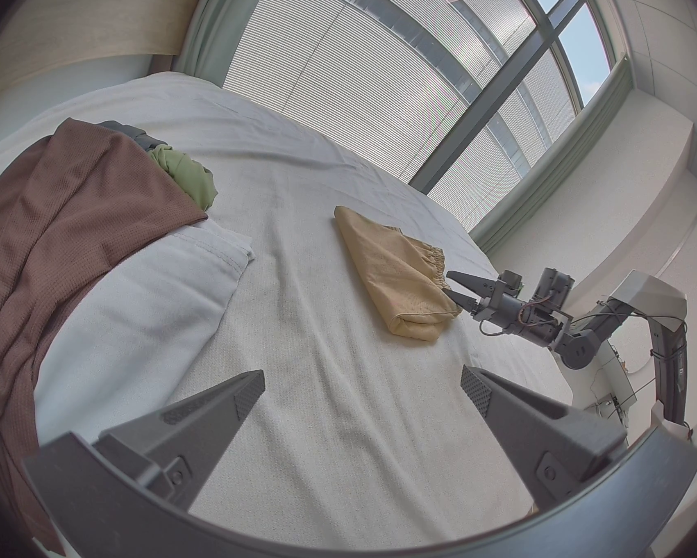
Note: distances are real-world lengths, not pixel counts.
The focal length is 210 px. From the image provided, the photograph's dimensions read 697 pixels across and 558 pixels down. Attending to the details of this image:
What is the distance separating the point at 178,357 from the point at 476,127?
1633 millimetres

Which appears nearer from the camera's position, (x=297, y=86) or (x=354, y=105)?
(x=297, y=86)

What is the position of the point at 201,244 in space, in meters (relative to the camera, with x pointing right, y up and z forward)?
(-0.143, 0.032, 0.183)

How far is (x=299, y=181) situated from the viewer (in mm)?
434

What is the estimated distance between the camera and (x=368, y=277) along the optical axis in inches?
12.34

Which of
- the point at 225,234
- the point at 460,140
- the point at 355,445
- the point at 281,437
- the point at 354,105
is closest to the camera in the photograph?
the point at 281,437

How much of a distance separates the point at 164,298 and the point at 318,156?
63.4 cm

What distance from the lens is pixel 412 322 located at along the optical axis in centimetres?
30.8

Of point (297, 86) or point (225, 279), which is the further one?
point (297, 86)

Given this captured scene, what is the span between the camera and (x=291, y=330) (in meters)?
0.222

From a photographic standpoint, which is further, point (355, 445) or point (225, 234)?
point (225, 234)

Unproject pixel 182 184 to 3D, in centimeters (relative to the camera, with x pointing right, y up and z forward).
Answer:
(-19.1, 10.4, 19.4)

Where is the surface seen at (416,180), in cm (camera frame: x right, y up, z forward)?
(47.7, 69.0, 135.6)

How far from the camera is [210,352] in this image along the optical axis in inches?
6.36

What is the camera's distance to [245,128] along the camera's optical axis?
0.471 meters

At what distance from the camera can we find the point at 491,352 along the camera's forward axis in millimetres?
416

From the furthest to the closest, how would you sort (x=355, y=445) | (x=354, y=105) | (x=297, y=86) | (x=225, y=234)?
(x=354, y=105), (x=297, y=86), (x=225, y=234), (x=355, y=445)

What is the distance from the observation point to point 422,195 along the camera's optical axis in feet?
4.103

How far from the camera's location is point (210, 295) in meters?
0.173

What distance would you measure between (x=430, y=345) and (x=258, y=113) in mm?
926

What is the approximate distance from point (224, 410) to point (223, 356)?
4.73 inches

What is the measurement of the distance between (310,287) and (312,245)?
0.080m

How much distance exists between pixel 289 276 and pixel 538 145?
208.5 centimetres
